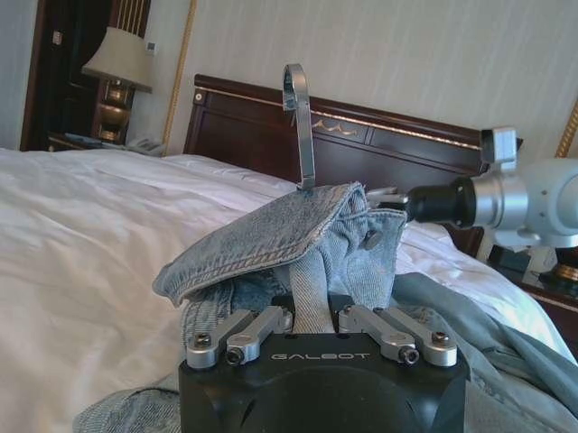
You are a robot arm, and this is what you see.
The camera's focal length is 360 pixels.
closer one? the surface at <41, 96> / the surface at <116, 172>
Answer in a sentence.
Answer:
It looks like the surface at <116, 172> is nearer.
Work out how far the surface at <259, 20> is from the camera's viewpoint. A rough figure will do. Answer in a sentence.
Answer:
I'd say 2.2 m.
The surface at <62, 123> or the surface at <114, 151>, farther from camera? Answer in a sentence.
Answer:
My answer is the surface at <62, 123>.
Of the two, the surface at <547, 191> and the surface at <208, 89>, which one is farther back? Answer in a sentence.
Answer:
The more distant is the surface at <208, 89>.
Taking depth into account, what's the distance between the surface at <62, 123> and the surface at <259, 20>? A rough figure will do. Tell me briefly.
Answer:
Roughly 2.1 m.
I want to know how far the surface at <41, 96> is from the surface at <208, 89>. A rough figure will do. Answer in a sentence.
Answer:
They're about 1.8 m apart.
